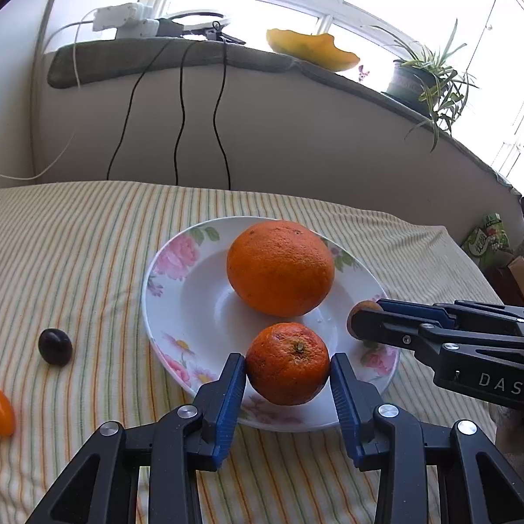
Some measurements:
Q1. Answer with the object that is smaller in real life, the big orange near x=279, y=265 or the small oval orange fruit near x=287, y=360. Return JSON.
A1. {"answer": "small oval orange fruit"}

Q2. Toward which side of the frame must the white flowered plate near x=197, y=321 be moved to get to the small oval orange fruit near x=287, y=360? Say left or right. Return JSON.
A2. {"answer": "right"}

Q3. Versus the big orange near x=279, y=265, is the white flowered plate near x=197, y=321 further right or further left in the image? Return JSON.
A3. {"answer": "left"}

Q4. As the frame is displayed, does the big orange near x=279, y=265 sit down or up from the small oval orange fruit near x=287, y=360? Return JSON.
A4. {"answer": "up"}

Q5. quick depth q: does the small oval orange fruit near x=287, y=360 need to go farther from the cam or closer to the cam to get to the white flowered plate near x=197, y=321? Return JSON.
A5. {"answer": "farther"}

